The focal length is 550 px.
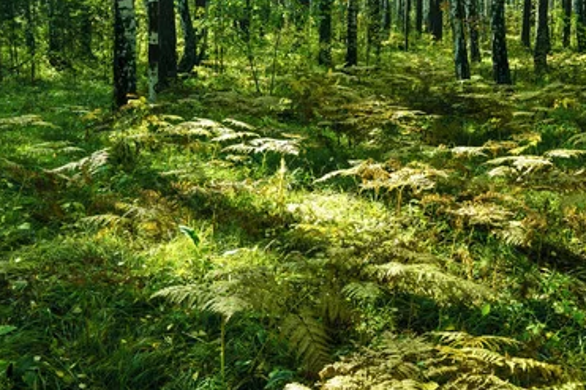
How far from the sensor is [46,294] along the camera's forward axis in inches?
149

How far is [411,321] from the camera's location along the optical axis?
364 cm

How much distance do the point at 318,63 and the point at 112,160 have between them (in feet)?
28.3

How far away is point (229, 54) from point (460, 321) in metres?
12.8

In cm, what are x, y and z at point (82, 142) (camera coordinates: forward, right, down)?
(783, -287, -74)

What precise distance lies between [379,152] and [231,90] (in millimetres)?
4106

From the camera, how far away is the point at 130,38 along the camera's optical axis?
9130mm

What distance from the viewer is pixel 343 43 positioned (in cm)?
1819

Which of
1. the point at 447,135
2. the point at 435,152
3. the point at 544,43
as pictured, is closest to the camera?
the point at 435,152

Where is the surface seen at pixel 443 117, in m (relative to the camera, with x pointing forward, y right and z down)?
(8.66, 2.43, -1.25)

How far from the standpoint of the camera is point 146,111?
7.71m

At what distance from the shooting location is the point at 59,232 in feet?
16.2

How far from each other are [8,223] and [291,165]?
304 centimetres

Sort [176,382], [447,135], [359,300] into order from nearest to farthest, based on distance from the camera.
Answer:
[176,382] < [359,300] < [447,135]

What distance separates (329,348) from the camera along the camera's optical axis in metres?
2.98

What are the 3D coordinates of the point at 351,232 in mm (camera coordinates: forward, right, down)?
(4688, 503, 316)

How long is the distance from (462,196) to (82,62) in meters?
14.2

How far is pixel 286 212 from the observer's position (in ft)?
17.3

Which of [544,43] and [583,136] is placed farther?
[544,43]

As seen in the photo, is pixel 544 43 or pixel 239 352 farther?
pixel 544 43

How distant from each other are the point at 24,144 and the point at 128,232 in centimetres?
399

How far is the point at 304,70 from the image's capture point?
41.9 ft

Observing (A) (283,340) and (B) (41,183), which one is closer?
(A) (283,340)
